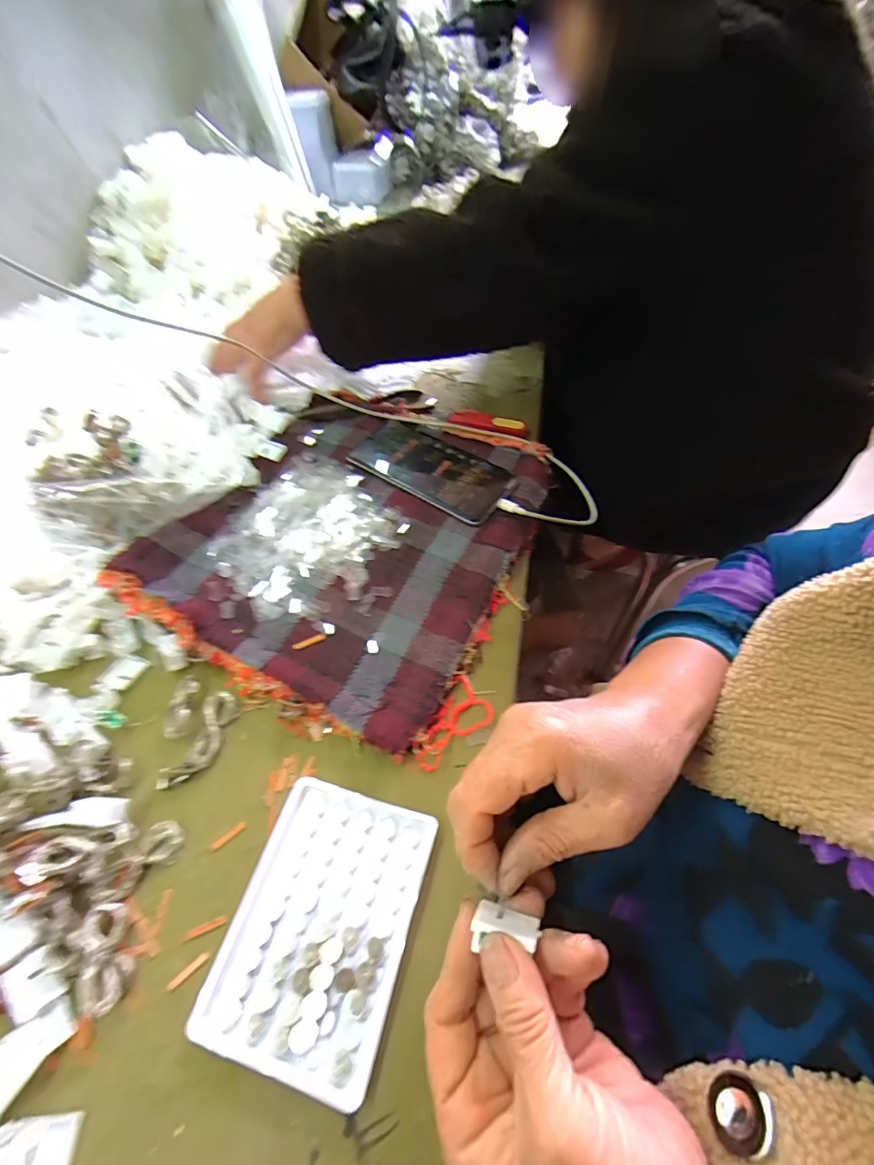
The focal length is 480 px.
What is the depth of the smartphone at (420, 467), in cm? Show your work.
Opposite edges: (367, 438), (498, 506)
True span parallel to the image plane ~ 14.5 cm
Apparent span = sqrt((498 - 367)**2 + (506 - 438)**2) = 148 px
Distance = focal length * true span / apparent span = 480 * 14.5 / 148 = 47.0 cm
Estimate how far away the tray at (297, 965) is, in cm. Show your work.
Opposite edges: (365, 795), (269, 1078)
True span parallel to the image plane ~ 16.7 cm
Apparent span = sqrt((365 - 269)**2 + (1078 - 795)**2) = 299 px
Distance = focal length * true span / apparent span = 480 * 16.7 / 299 = 26.8 cm
